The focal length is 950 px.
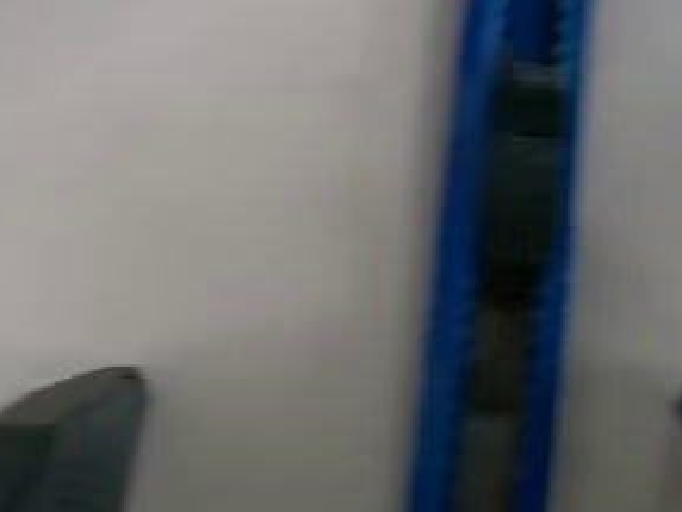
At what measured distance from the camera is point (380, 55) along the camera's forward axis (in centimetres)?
10.5

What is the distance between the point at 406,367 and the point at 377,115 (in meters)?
0.028

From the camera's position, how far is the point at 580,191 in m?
0.103

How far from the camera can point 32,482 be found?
70 millimetres

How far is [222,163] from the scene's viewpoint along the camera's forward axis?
0.105m

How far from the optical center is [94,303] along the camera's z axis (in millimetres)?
102

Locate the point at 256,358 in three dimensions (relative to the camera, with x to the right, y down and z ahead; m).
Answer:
(-0.009, 0.011, 0.101)

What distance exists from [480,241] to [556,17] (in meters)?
0.025

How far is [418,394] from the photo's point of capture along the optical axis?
0.326 feet

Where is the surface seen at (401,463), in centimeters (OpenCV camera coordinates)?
(0.6, 2.2, 9.9)

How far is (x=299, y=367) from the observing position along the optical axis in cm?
10.0

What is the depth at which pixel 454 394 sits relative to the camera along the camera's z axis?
0.096m

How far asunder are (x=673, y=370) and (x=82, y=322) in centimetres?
6.4

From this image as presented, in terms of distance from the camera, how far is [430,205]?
102 mm

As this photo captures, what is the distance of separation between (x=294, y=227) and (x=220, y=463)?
0.027 meters

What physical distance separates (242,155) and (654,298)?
0.048 m

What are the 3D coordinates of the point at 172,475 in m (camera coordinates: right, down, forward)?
(-0.018, 0.023, 0.099)
